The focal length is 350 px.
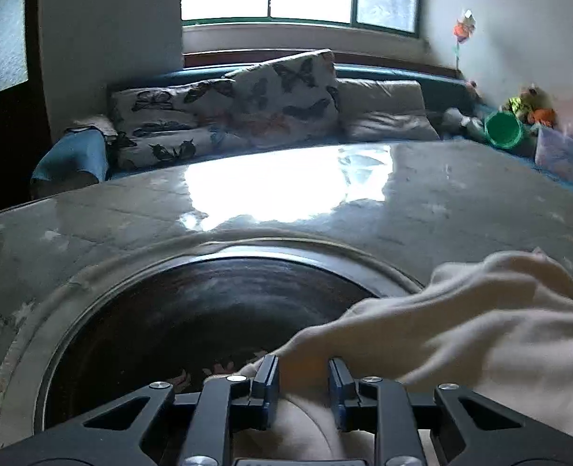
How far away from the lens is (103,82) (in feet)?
5.173

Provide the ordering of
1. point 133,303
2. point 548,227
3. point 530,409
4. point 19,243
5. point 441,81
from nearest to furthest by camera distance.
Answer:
1. point 530,409
2. point 133,303
3. point 19,243
4. point 548,227
5. point 441,81

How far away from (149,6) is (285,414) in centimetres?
200.0

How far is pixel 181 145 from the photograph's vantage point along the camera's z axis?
1465 mm

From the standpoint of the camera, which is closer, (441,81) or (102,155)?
(102,155)

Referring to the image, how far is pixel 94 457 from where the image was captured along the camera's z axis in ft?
0.178

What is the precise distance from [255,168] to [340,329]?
32.0 cm

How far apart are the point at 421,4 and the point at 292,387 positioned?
351.1 cm

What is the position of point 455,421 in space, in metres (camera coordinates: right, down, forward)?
(0.040, 0.044, 0.068)

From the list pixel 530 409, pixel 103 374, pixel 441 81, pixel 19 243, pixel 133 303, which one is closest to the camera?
pixel 530 409

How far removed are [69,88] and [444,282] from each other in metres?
1.991

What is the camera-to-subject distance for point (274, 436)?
11.9 cm

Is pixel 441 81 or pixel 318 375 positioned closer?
pixel 318 375

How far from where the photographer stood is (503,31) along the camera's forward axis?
190.2 cm

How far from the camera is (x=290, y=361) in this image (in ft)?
0.490

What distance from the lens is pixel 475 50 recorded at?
220.2 cm

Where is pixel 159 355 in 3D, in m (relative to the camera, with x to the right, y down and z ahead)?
(-0.077, 0.071, 0.194)

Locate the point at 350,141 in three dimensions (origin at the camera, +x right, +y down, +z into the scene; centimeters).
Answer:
(32.2, -48.1, 176.7)

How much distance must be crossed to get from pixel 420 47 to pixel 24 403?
341.9 centimetres

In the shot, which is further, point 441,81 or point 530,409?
point 441,81

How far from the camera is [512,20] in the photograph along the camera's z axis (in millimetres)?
1787

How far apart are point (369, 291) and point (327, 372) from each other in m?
0.109

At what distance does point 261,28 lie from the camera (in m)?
2.257
